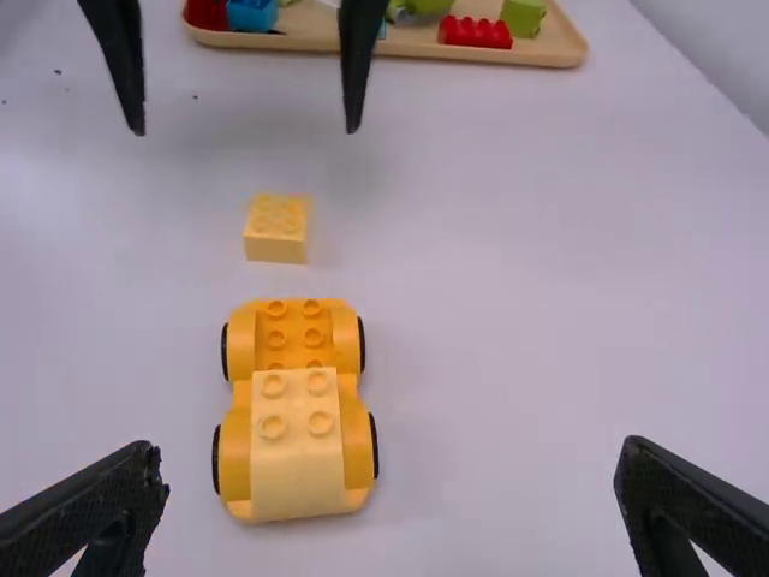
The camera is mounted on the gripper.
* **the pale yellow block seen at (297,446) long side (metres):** 0.052
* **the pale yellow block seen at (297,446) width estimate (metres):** 0.031
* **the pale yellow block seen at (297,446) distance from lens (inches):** 6.4
